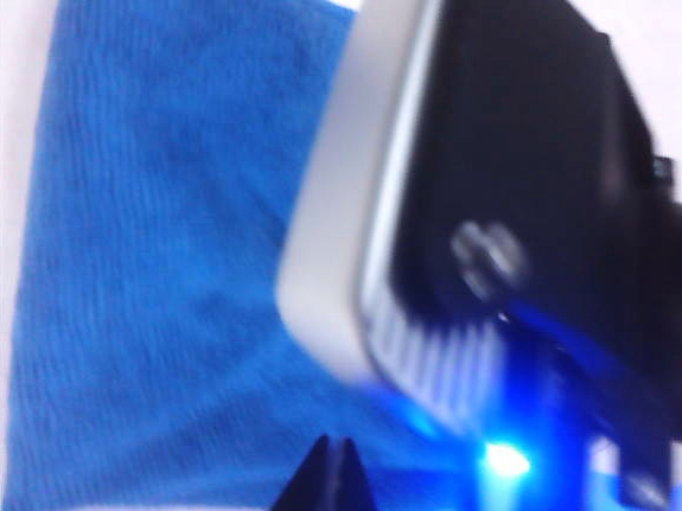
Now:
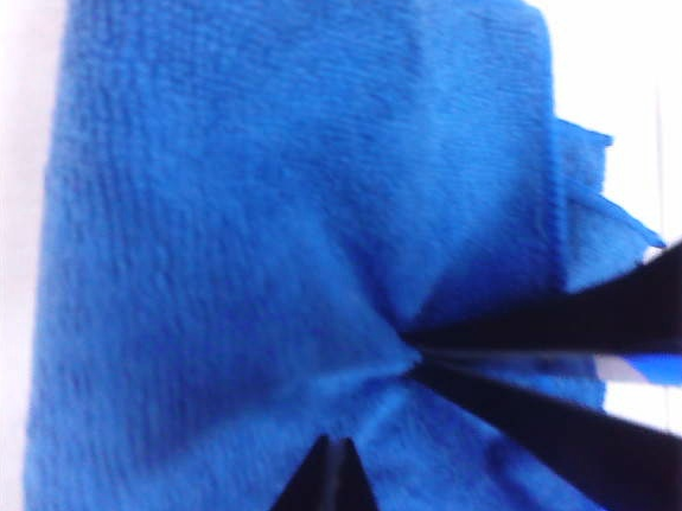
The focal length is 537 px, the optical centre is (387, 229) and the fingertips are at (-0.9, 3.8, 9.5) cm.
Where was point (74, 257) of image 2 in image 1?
[51, 174]
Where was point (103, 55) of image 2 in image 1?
[73, 43]
